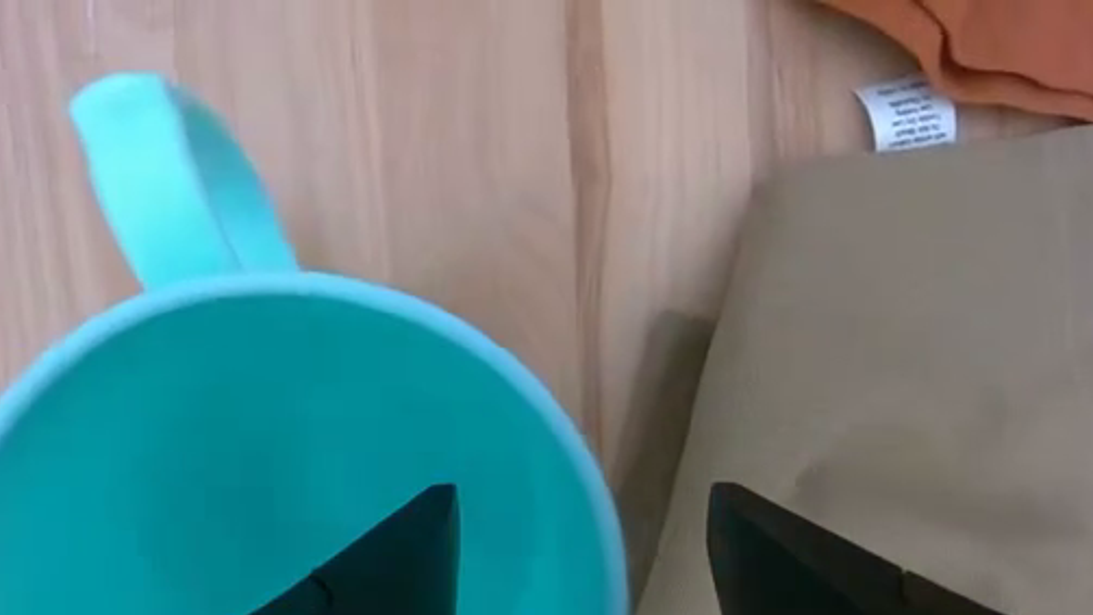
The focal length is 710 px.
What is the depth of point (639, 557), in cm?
18.1
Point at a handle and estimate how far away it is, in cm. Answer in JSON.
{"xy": [177, 183], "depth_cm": 9.1}
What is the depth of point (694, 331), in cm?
18.2
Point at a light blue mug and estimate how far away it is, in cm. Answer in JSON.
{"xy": [259, 403], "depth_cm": 12.5}
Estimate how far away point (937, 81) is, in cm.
17.6
